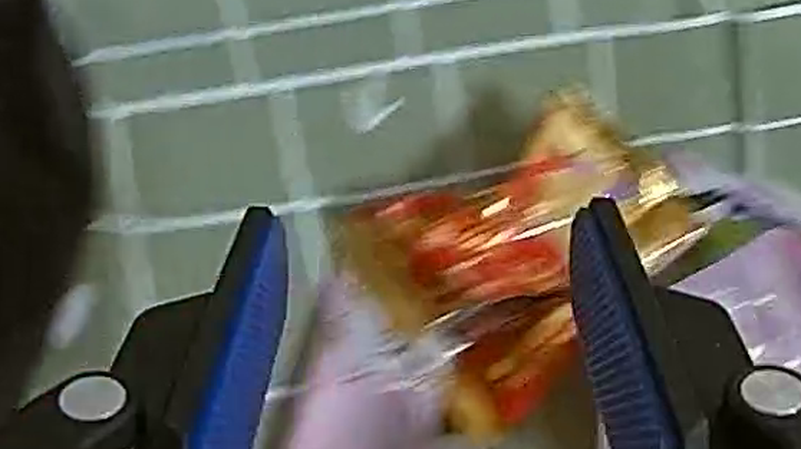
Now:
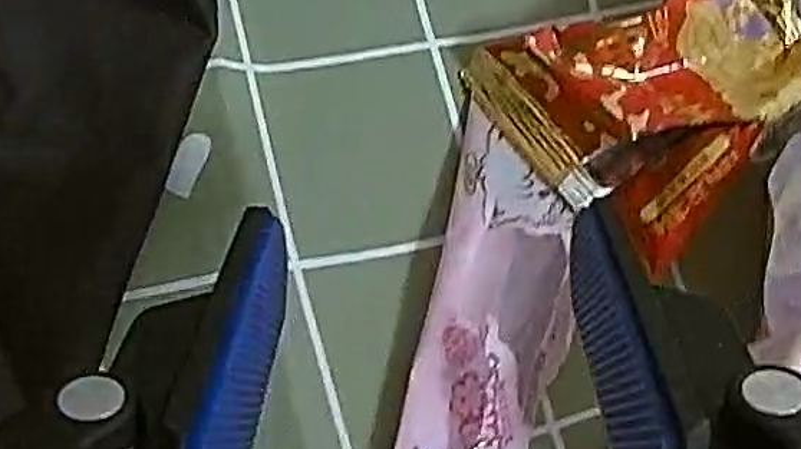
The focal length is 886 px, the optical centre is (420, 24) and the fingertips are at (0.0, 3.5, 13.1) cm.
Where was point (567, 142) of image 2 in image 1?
[424, 303]
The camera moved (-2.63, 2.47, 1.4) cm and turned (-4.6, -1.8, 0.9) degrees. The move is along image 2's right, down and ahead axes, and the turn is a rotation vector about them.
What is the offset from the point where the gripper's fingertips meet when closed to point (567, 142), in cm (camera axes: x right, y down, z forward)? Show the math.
Match in image 1: (424, 303)
Lens distortion: small
Corrected for the turn = (424, 303) rotated by (4.6, 1.8, -0.9) degrees = (455, 226)
Shift in x = 455 - 567 = -112 px
Pixels from centre = 455 - 420 = 35 px
Depth = (focal length * move right - pixels from centre * move ahead) / shift = (886 * (-2.63) - 35 * 1.4) / (-112) = (-2330.18 - 49) / (-112) = -2379.18 / (-112) = 21.2 cm
Right of the camera = (x - centre x) * depth / focal length = (567 - 420) * 21.2 / 886 = 3.5 cm
Down from the camera = (y - centre y) * depth / focal length = (142 - 24) * 21.2 / 886 = 2.8 cm
Offset = (right, down, depth) - fingertips = (3.5, 2.8, 21.2) - (0.0, 3.5, 13.1) = (3.5, -0.7, 8.1) cm
Between the fingers? no
